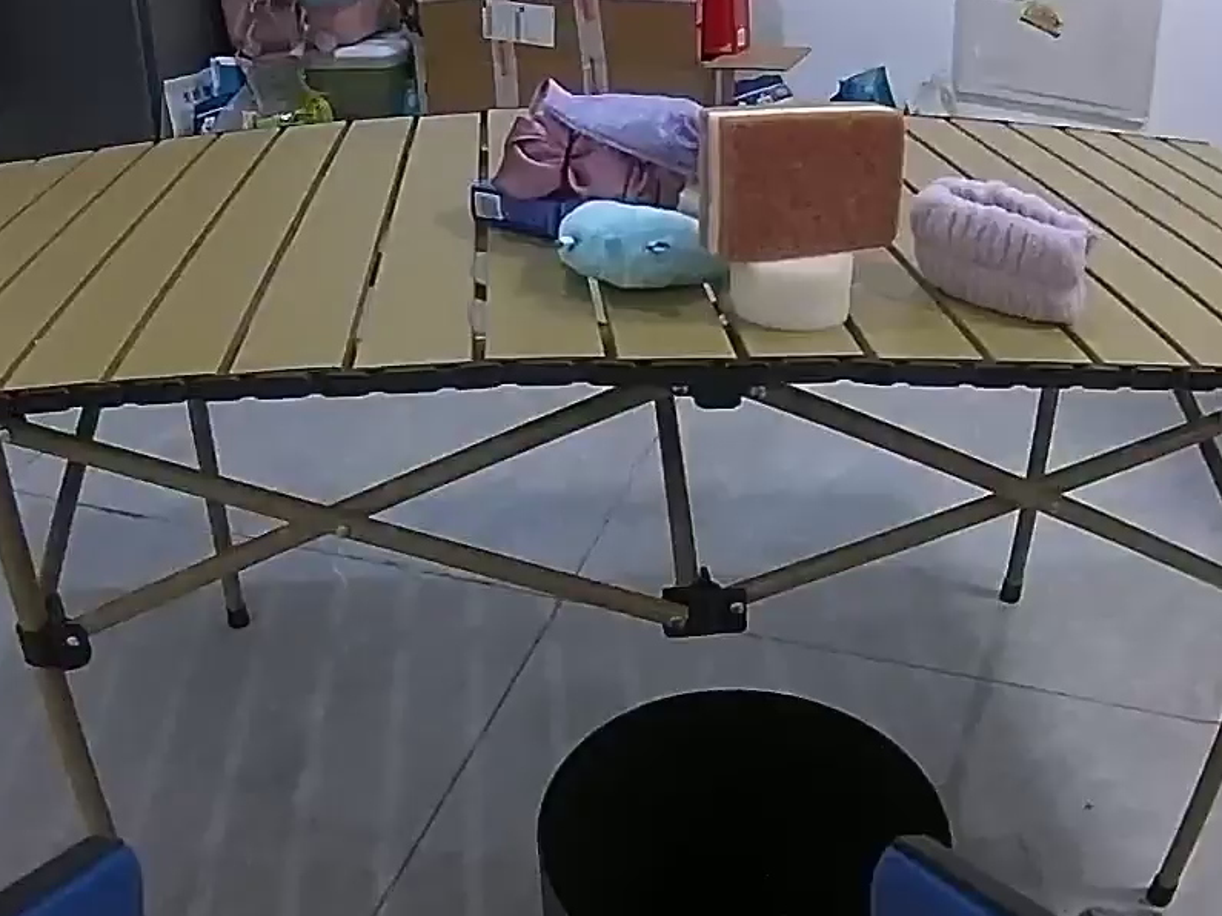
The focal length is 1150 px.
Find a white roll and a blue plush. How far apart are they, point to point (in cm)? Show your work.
White roll: at (789, 291), depth ≈ 52.6 cm
Blue plush: at (637, 242), depth ≈ 55.3 cm
Gap in the image plane ≈ 7.6 cm
Depth gap = 55.3 - 52.6 = 2.7 cm
Distance = sqrt(gap in the image plane^2 + depth gap^2) = sqrt(7.6^2 + 2.7^2) = 8.1 cm
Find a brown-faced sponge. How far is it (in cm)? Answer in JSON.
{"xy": [806, 180], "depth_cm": 51.1}
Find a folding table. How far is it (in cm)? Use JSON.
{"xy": [146, 278], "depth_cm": 64.6}
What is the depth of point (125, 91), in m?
2.275
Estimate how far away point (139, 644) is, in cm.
116.9
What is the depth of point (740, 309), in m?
0.544
